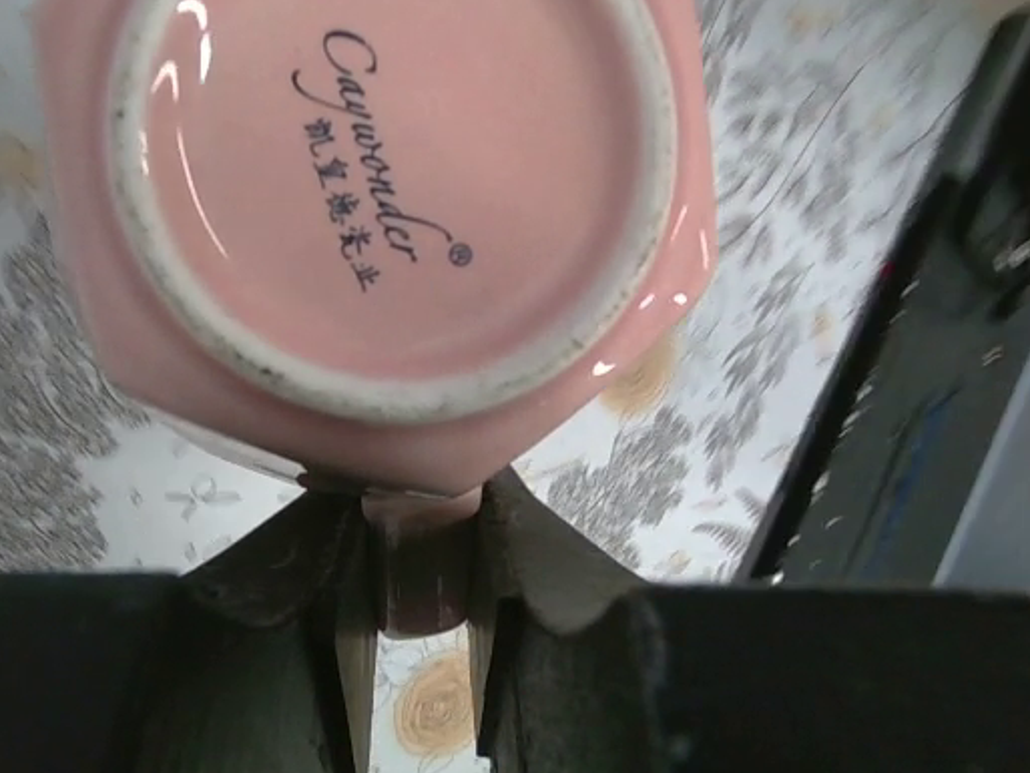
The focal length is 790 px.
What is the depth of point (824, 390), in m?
0.363
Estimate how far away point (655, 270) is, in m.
0.089
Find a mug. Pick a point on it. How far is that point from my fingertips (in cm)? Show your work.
Where the fingertips would meet: pixel (422, 450), depth ≈ 14.9 cm
Mug: pixel (378, 139), depth ≈ 8.6 cm
Ahead = object depth − fingertip depth = 8.6 − 14.9 = -6.3 cm
Right of the fingertips ≈ -0.4 cm
Down from the fingertips ≈ -4.2 cm
Total distance = √(ahead² + right² + down²) = √((-6.3)² + (-0.4)² + (-4.2)²) = 7.6 cm
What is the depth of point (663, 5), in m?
0.089
